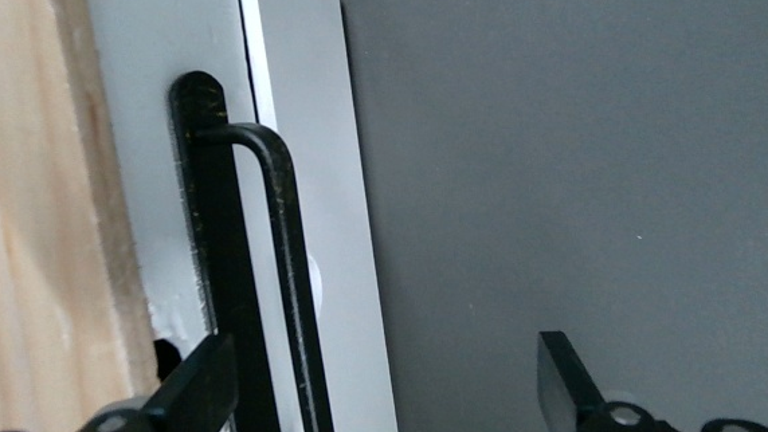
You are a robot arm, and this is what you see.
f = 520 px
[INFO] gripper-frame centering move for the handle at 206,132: 68 millimeters left and 74 millimeters up
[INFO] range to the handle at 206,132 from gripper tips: 105 millimeters
